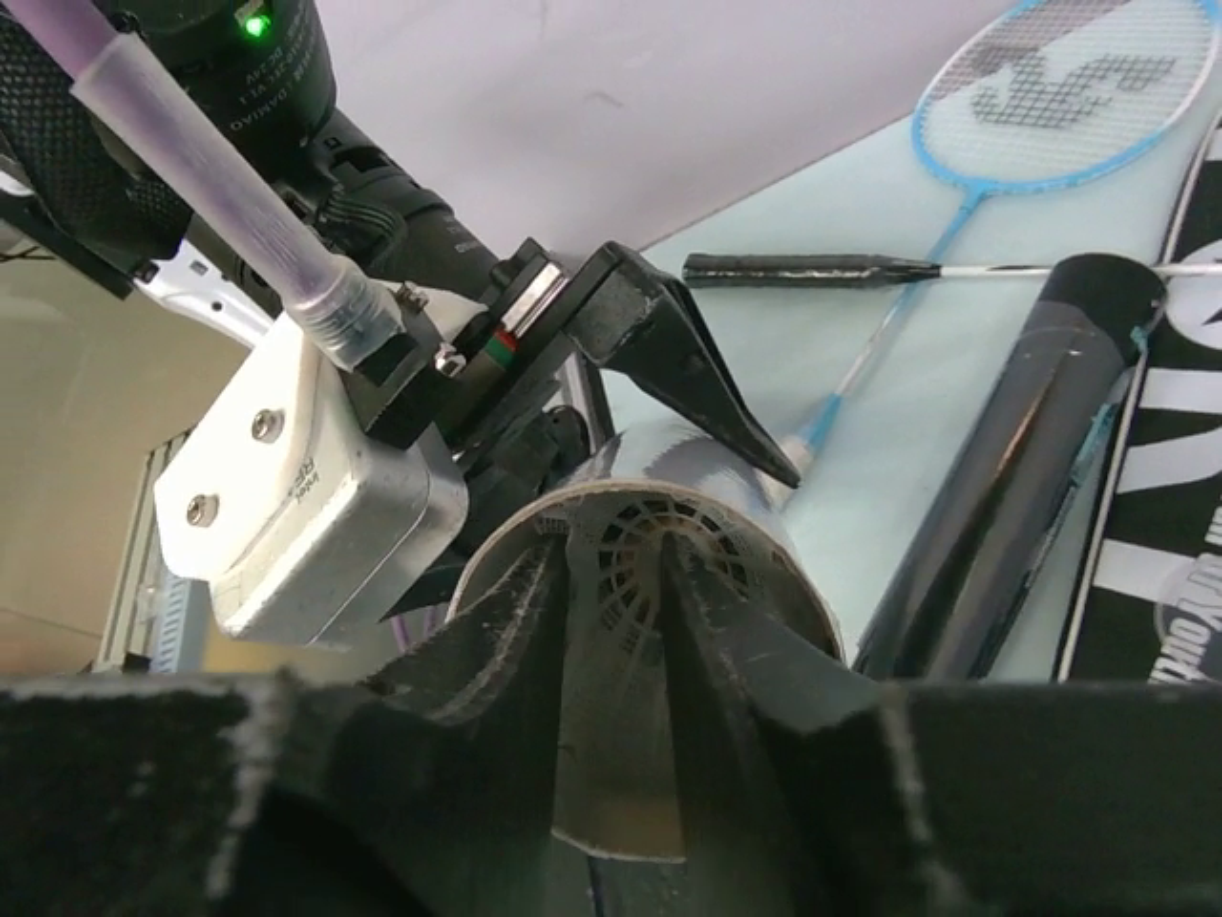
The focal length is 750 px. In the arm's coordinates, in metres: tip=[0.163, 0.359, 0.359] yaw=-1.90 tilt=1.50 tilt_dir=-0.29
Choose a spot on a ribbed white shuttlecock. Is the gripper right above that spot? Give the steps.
Ribbed white shuttlecock: pixel (642, 551)
Spot straight below the gripper: (615, 549)
Gap right in the image ≈ 0.004 m
Gap up in the image ≈ 0.001 m
Image right, in the arm's axes = (cos(yaw), sin(yaw)) = (cos(-1.90), sin(-1.90)) = (-0.323, -0.946)
Image up, in the arm's axes = (-sin(yaw), cos(yaw)) = (0.946, -0.323)
Move = gap right × image right + gap up × image up = 0.004 × (-0.323, -0.946) + 0.001 × (0.946, -0.323) = (0.000, -0.004) m
Target = tip + move = (0.163, 0.359) + (0.000, -0.004) = (0.163, 0.355) m
Distance to move = √(0.000² + (-0.004)²) = 0.004 m
Lined up (within 0.02 m)? 0.004 < 0.02, so yes
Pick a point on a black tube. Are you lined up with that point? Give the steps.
Black tube: pixel (1012, 478)
Spot straight below the gripper: (615, 549)
Gap right in the image ≈ 0.109 m
Gap up in the image ≈ 0.155 m
Image right, in the arm's axes = (cos(yaw), sin(yaw)) = (cos(-1.90), sin(-1.90)) = (-0.323, -0.946)
Image up, in the arm's axes = (-sin(yaw), cos(yaw)) = (0.946, -0.323)
Move = gap right × image right + gap up × image up = 0.109 × (-0.323, -0.946) + 0.155 × (0.946, -0.323) = (0.111, -0.153) m
Target = tip + move = (0.163, 0.359) + (0.111, -0.153) = (0.274, 0.206) m
Distance to move = √(0.111² + (-0.153)²) = 0.189 m
Lined up (within 0.02 m)? 0.189 ≥ 0.02, so no
